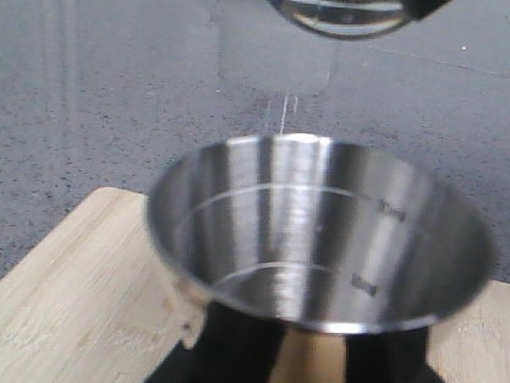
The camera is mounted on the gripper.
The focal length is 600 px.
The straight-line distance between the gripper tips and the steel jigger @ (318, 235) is 2.6 cm.
